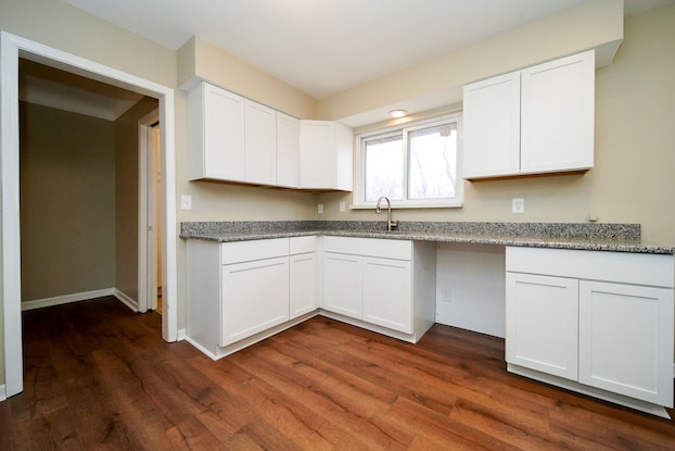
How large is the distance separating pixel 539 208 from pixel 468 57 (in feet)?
4.23

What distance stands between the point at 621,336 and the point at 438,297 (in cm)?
126

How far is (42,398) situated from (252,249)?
1.37 m

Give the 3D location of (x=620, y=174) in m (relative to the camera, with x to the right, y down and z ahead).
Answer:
(1.90, -0.34, 1.77)

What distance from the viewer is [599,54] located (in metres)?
1.70

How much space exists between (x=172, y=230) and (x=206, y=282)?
20.9 inches

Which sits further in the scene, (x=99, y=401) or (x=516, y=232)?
(x=516, y=232)

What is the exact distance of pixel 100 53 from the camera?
71.9 inches

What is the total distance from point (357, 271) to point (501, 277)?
120 centimetres

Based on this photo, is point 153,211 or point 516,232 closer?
point 516,232

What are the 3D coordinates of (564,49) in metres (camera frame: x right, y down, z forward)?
(1.46, -1.13, 1.70)

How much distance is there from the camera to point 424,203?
2589 mm

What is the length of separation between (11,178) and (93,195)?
7.70ft

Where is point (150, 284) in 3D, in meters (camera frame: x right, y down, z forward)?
(-2.05, 0.64, 2.92)

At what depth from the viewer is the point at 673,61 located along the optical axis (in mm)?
1646

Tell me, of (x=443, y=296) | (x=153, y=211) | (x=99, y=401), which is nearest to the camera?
(x=99, y=401)

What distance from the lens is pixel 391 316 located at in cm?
220

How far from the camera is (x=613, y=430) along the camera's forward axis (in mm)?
1251

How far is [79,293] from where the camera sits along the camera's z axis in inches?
130

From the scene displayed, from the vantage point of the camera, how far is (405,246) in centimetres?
211

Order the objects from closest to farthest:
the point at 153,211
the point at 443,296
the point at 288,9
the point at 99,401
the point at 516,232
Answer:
the point at 99,401 < the point at 288,9 < the point at 516,232 < the point at 443,296 < the point at 153,211

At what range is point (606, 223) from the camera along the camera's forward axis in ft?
5.92

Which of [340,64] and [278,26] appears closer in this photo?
[278,26]
